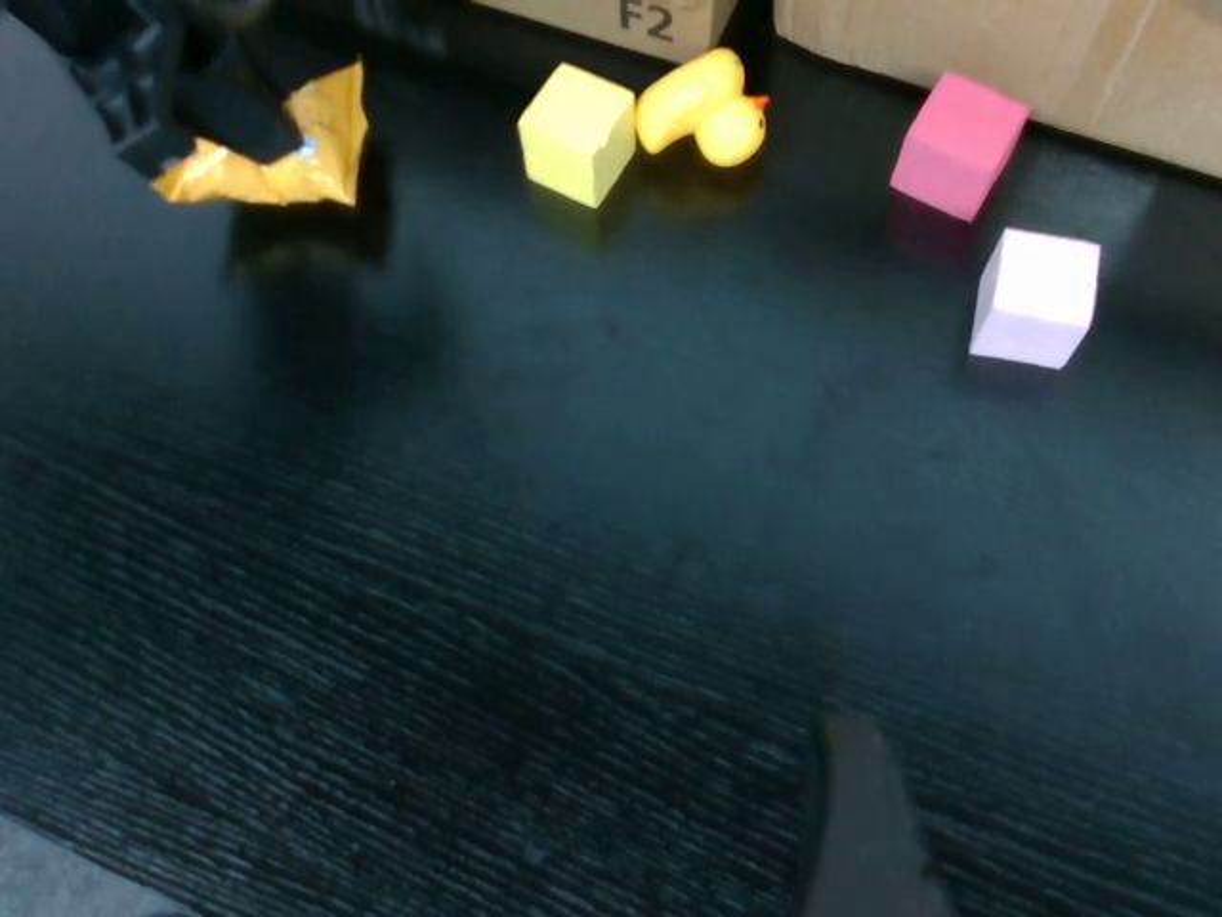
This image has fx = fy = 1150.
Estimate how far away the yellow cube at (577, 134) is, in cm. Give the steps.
Actual size ≈ 5.2 cm
Endpoints: (550, 190), (605, 79)
Apparent size = √((605 − 550)² + (190 − 79)²) = 124 px
Distance from the camera = focal length × actual size ÷ apparent size = 1150 × 5.2 ÷ 124 = 48.2 cm
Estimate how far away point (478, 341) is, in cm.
47.9
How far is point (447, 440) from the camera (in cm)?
46.2
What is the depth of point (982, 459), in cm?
45.7
